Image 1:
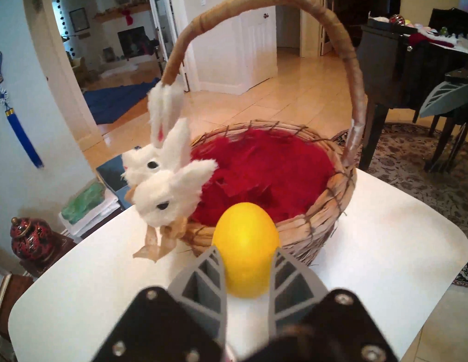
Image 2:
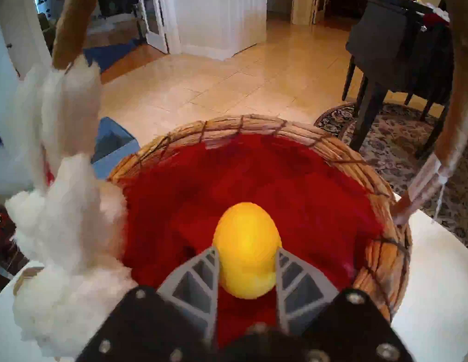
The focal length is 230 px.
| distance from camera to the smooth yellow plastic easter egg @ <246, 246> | 11.7 centimetres |
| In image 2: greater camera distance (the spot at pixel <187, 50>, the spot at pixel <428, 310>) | the spot at pixel <187, 50> |
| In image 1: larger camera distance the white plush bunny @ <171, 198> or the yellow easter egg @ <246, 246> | the white plush bunny |
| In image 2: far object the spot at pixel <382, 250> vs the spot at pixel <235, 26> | the spot at pixel <235, 26> |
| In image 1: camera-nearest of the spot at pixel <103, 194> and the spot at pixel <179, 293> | the spot at pixel <179, 293> |
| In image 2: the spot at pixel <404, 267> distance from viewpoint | 11.8 centimetres |
